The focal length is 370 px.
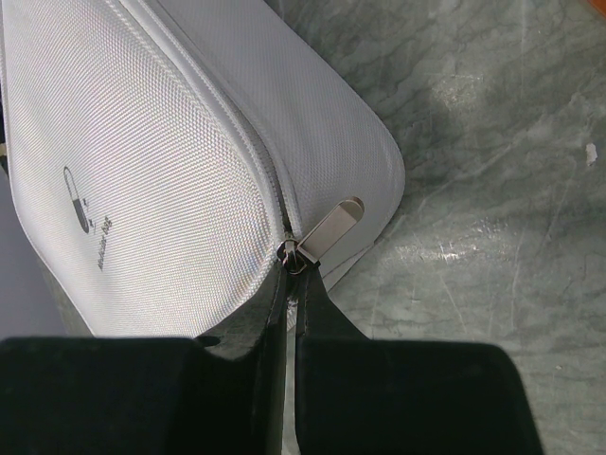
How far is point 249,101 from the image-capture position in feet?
0.425

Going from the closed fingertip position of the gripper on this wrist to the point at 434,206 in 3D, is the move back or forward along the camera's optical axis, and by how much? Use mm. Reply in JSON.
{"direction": "forward", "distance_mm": 35}

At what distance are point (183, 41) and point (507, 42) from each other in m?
0.123

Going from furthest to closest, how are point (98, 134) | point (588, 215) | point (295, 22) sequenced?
point (295, 22) → point (98, 134) → point (588, 215)

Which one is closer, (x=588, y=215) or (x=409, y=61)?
(x=588, y=215)

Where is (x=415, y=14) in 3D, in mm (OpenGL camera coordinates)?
(46, 93, -163)

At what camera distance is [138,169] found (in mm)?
158

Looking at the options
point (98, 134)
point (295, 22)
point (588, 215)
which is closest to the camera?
point (588, 215)

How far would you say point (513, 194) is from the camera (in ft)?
0.526

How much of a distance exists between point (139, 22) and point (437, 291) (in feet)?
0.588

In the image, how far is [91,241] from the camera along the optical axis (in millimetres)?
212

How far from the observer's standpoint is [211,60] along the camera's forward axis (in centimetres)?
13.2

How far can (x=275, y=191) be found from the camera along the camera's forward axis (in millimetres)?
125

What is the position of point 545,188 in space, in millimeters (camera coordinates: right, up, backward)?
(97, 15, -152)

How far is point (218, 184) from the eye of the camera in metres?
0.134

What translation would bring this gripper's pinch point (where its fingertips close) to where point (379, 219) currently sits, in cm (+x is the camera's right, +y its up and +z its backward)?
(3.9, 2.2, -3.2)

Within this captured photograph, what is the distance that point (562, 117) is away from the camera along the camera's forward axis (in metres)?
0.142

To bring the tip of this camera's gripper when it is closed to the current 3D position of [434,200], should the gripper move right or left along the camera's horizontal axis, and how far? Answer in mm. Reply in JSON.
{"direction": "right", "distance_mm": 66}

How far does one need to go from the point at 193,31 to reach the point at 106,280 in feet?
0.504

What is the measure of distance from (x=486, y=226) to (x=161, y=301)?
0.163 metres

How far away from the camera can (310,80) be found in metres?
0.158

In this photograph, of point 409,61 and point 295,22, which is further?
point 295,22

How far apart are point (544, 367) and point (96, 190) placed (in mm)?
236

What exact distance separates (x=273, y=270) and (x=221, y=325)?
0.158 feet

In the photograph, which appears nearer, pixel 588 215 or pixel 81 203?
pixel 588 215

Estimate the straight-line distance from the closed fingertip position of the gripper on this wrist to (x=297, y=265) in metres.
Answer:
0.019

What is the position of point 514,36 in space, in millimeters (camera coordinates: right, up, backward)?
(79, 74, -143)
